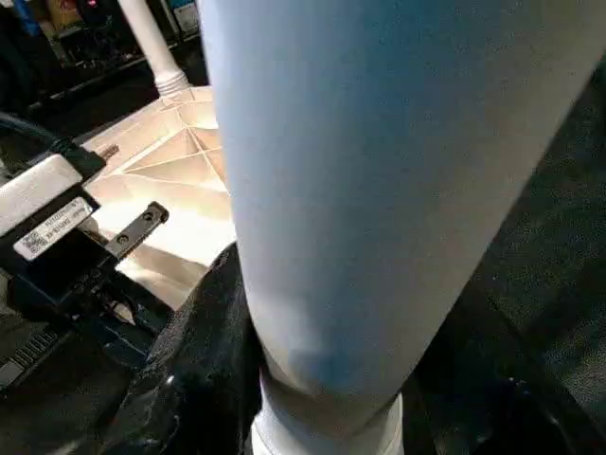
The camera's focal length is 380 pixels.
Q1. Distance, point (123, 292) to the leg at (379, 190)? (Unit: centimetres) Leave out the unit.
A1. 21.2

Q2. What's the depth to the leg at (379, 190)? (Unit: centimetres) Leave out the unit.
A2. 4.6

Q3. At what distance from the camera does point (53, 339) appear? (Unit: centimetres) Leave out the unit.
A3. 21.8

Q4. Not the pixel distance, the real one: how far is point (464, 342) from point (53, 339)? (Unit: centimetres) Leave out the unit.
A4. 23.5

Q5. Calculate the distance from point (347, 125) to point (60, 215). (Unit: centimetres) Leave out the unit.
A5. 16.1

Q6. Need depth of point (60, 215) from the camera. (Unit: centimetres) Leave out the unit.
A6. 16.0

